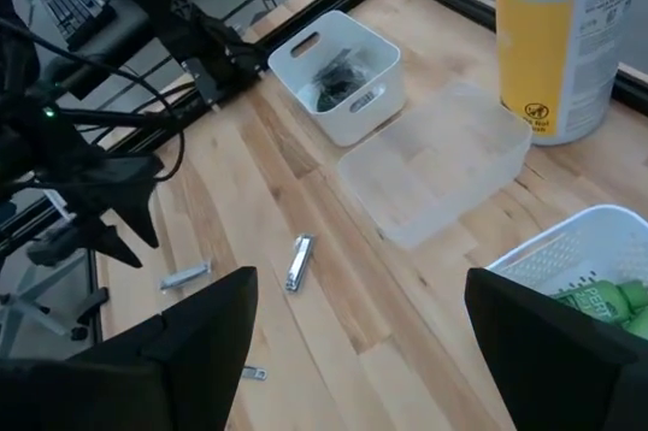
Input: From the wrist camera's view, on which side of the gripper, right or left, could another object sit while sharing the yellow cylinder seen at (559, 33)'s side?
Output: Right.
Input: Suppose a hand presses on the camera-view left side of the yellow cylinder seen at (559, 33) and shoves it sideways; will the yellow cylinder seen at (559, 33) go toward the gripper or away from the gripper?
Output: Away from the gripper.
